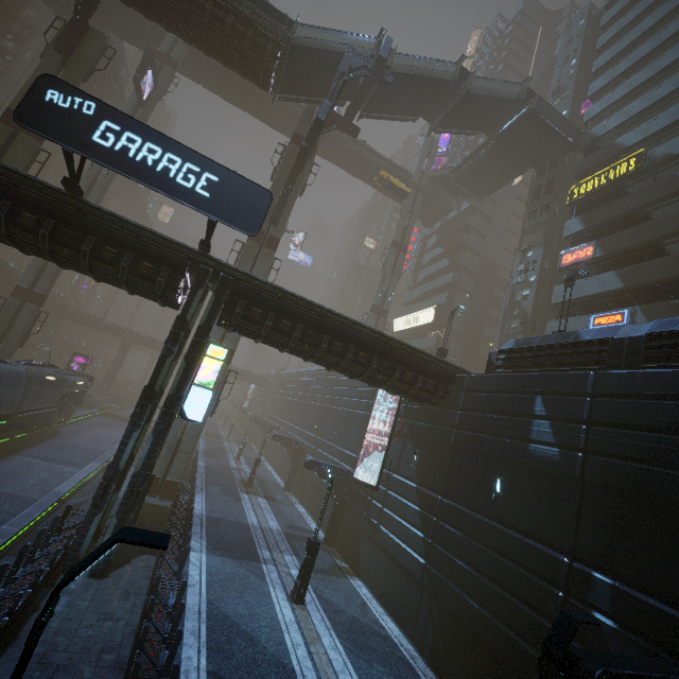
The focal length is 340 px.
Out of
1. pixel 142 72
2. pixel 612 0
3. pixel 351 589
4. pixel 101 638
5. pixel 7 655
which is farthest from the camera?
pixel 612 0

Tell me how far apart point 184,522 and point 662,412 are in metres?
21.4

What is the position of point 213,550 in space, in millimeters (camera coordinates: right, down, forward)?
(-6197, 10381, 16734)

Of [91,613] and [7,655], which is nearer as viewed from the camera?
[7,655]

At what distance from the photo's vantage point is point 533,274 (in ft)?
102

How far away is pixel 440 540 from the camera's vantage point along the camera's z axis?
14.8 meters

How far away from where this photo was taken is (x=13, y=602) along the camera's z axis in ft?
27.4

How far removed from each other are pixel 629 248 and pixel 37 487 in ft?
130

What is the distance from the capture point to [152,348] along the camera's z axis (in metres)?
62.3

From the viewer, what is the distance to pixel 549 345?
1407 cm

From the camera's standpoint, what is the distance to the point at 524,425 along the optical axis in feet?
43.3

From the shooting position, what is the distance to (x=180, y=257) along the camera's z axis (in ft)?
47.6

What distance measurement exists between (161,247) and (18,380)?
16.8 m

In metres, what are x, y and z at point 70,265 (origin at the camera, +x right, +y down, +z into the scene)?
(-10.78, -2.96, 13.61)

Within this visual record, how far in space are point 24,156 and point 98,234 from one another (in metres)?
14.8

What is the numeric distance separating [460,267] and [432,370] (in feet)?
106

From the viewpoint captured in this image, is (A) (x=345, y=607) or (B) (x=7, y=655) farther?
(A) (x=345, y=607)

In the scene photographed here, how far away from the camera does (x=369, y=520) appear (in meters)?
20.0

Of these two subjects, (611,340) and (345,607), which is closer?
(611,340)

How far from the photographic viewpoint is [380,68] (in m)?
23.4

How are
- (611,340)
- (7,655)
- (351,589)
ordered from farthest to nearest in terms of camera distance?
1. (351,589)
2. (611,340)
3. (7,655)

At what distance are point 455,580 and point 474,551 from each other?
150 centimetres

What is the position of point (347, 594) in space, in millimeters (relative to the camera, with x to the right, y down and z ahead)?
(391, 12553, 16703)
